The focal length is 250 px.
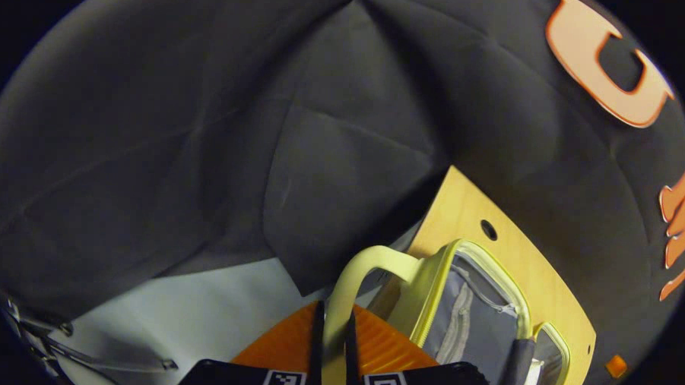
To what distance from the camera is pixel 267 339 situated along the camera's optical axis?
0.088 metres

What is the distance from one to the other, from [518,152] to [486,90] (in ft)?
0.539

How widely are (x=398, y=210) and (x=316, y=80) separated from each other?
1.491 ft

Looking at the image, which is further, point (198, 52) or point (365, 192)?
point (365, 192)

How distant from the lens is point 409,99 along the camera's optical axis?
489mm

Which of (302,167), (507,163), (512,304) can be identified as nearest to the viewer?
(512,304)

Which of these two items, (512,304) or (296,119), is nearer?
(512,304)

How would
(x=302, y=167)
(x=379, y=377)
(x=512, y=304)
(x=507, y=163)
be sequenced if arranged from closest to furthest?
(x=379, y=377) < (x=512, y=304) < (x=507, y=163) < (x=302, y=167)

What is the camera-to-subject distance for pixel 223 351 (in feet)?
1.682

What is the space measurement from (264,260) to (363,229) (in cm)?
38.2

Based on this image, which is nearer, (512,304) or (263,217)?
(512,304)

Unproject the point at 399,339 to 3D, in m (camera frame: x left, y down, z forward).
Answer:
(-0.028, 0.079, 0.094)

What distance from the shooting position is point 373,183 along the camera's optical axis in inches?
25.27

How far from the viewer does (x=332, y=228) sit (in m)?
0.717

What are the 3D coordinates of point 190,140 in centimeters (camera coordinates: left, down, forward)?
(28.2, -11.5, 38.2)

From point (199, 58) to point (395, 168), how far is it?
1.699 feet

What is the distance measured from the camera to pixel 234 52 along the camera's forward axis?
31.3cm

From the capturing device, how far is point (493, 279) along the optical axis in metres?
0.279

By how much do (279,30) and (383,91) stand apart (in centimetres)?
26.6

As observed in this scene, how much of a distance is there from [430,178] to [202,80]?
57.0 cm

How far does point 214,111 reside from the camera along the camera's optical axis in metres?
0.379

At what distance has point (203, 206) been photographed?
0.511m

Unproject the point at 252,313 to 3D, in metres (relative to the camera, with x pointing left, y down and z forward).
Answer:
(0.291, 0.440, 0.658)
